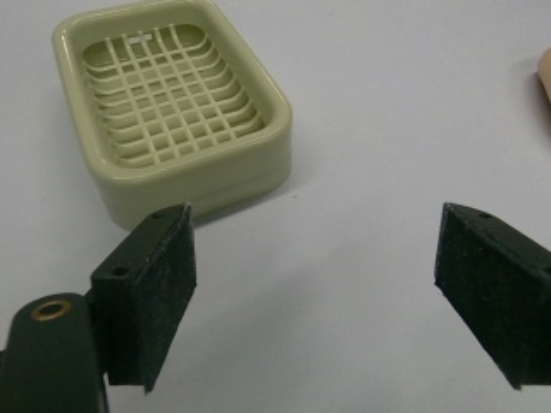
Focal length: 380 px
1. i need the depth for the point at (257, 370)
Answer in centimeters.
13.0 centimeters
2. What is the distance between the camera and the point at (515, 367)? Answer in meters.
0.072 meters
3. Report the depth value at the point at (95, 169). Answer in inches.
5.4 inches
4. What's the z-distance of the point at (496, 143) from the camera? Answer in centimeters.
19.7 centimeters
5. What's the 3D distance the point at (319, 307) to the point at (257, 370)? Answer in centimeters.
3.3 centimeters
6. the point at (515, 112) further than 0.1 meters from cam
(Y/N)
Y
